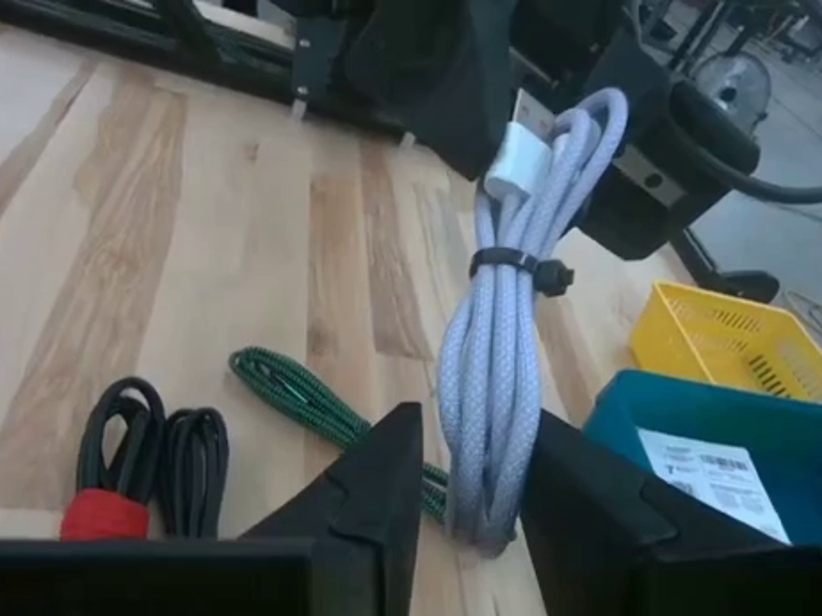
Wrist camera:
Based on this wrist cam shot, is the red strap @ column 104, row 515 left of where the TCP is now?
Answer:
Yes.
How far ahead of the fingertips, along the gripper's axis, is the red strap @ column 104, row 515?
Answer:
80 mm more.
tool tip to the white label @ column 705, row 469, distance please
Answer:
291 mm, roughly.
